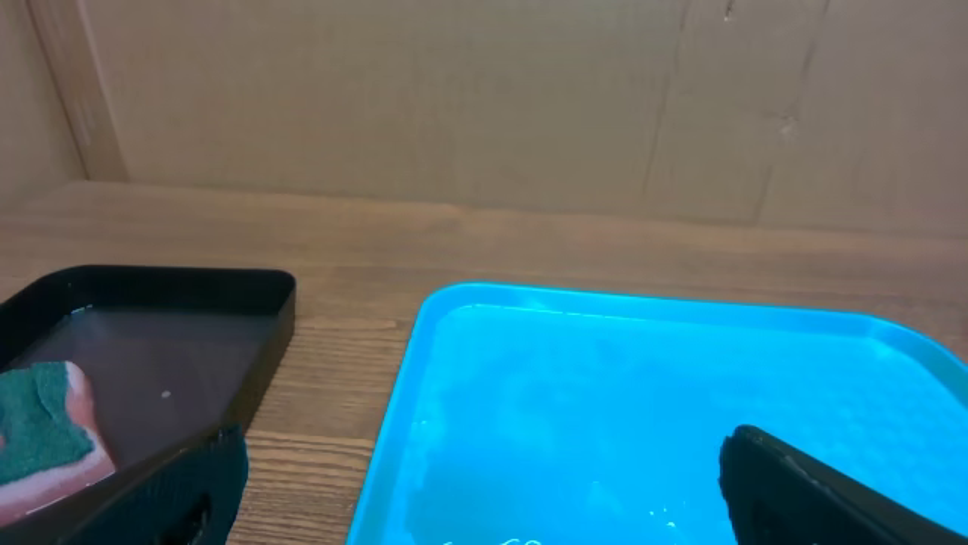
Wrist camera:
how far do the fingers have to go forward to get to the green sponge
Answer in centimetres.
11.8 cm

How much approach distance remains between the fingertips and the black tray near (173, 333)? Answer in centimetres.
23.8 cm

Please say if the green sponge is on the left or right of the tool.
Left

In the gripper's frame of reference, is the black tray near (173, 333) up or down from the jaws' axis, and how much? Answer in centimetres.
Down 13.0 cm

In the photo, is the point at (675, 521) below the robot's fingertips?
Yes

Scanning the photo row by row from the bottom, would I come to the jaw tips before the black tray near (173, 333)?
Yes

